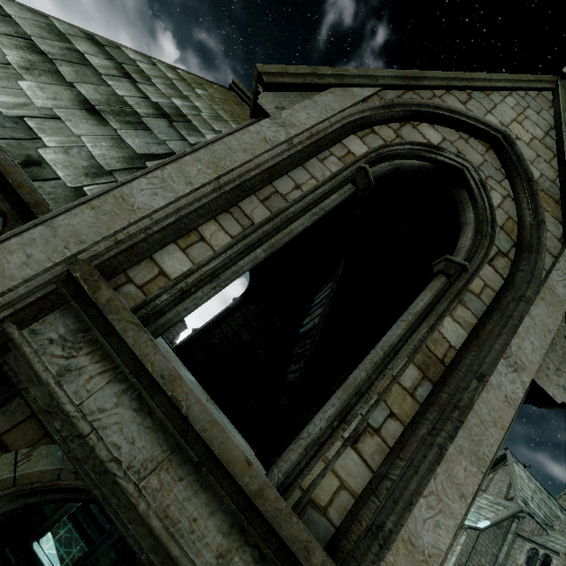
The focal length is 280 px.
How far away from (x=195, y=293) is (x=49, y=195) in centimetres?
244

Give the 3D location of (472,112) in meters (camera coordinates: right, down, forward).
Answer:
(2.98, -2.67, 4.45)

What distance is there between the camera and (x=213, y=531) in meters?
2.04

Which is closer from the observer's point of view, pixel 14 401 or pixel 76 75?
pixel 14 401

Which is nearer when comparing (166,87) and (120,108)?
(120,108)

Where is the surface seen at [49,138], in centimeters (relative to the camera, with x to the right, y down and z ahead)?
(-330, -205, 400)

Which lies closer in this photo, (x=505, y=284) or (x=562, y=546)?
(x=505, y=284)

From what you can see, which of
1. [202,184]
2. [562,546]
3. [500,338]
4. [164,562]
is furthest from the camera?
[562,546]

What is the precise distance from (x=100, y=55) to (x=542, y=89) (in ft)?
28.6

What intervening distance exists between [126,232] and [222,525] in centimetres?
246

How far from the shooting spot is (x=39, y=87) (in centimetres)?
447

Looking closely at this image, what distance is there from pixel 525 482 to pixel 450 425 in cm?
4122

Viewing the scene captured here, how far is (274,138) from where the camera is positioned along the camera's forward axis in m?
3.27

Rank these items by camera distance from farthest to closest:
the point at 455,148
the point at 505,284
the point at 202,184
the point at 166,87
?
the point at 166,87
the point at 455,148
the point at 505,284
the point at 202,184

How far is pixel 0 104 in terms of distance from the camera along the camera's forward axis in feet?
12.8

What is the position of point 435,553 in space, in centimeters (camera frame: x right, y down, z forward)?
(115, 204, 213)

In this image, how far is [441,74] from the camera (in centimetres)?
444

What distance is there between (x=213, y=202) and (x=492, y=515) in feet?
127

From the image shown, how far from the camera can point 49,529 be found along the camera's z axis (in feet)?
24.9

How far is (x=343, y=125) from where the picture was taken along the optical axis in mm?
3791

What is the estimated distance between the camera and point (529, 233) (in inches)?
154

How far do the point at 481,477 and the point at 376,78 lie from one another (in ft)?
16.0

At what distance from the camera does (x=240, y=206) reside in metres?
3.10
